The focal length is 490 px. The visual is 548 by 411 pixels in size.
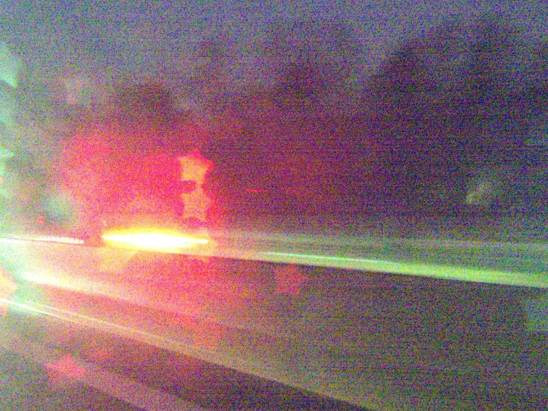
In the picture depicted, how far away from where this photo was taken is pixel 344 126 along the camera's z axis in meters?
46.5

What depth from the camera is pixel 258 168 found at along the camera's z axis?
48.9m

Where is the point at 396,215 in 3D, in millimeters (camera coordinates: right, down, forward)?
(7624, 604, 31467)

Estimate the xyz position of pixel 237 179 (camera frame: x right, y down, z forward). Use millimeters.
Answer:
(-3296, -2309, 43518)

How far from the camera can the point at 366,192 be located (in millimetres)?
33410

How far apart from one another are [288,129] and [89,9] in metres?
49.2

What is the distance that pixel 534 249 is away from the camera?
23.7m

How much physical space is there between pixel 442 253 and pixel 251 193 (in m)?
16.9

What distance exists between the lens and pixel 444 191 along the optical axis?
99.8 ft

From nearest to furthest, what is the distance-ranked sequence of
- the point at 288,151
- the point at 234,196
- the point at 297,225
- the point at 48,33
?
the point at 48,33, the point at 297,225, the point at 234,196, the point at 288,151

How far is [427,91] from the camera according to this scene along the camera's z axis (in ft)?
120

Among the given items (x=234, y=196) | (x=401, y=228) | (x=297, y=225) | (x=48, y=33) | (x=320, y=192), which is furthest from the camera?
(x=234, y=196)

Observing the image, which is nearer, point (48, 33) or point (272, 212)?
point (48, 33)

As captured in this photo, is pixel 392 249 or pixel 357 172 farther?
pixel 357 172

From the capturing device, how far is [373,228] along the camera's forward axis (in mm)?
29593

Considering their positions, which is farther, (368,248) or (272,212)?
(272,212)

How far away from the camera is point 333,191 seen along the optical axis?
3498 centimetres

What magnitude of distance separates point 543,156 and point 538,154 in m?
0.28

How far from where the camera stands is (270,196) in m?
37.9

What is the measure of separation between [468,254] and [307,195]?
1324cm

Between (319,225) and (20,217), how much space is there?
137ft

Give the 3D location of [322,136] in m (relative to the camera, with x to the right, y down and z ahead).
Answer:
(4.68, -6.52, 47.61)

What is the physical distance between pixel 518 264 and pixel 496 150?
13.2m
